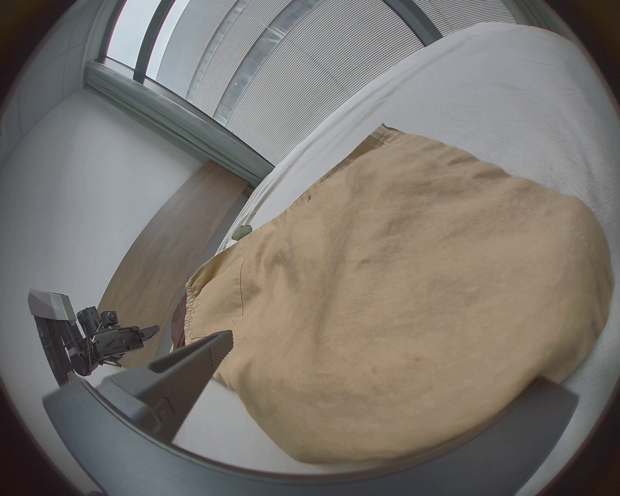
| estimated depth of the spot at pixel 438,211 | 3.0in. |
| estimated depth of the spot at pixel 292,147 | 43.1in. |
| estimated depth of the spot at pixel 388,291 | 3.1in. |
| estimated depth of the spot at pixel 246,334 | 5.7in. |
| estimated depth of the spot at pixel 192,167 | 43.5in. |
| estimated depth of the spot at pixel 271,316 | 5.2in. |
